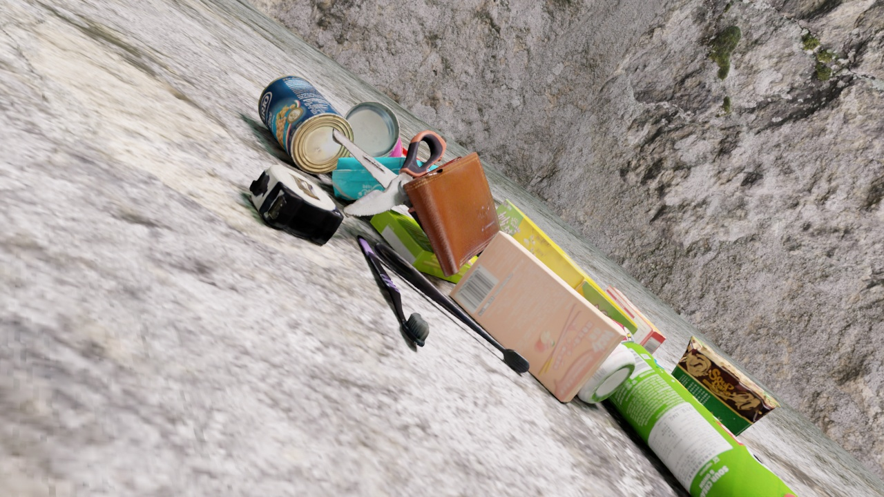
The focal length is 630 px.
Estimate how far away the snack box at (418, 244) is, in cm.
71.4
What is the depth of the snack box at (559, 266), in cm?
87.6
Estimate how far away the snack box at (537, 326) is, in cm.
60.9
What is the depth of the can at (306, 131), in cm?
72.2
